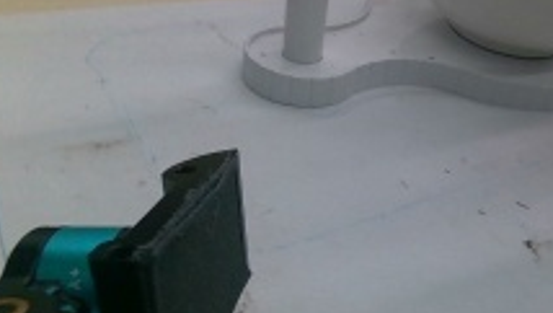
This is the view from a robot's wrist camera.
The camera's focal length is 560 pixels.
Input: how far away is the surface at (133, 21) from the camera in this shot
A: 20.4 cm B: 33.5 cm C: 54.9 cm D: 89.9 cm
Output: B
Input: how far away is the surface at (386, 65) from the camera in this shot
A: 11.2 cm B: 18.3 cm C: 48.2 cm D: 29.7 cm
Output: D
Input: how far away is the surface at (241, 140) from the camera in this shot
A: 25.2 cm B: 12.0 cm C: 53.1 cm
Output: A
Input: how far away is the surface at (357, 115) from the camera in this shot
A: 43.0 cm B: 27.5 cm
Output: B
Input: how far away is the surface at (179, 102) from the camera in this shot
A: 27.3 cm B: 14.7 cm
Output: A
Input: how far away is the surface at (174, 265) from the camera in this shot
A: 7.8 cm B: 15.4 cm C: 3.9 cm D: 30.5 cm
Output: A
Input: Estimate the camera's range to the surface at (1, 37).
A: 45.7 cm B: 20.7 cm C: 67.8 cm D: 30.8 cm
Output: D
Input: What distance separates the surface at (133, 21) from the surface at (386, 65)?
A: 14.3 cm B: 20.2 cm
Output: A
